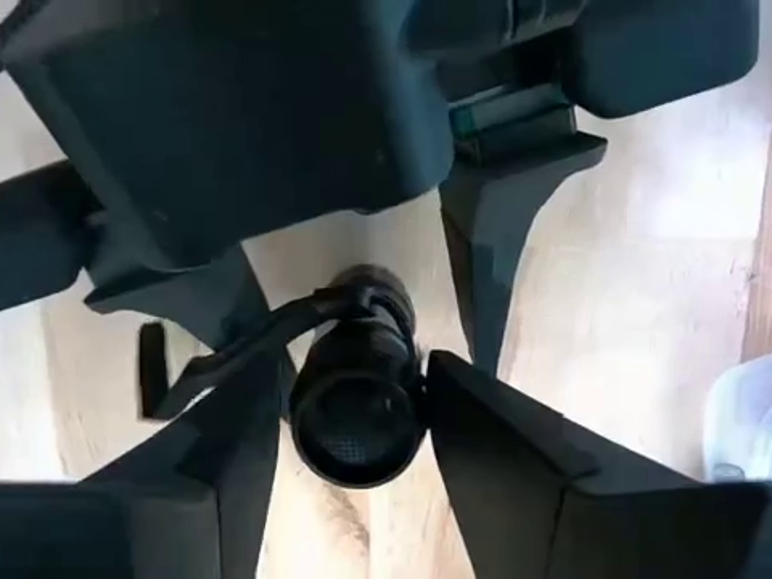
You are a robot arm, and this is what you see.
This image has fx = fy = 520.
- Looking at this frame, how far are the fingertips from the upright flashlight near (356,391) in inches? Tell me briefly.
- About 0.5 inches.
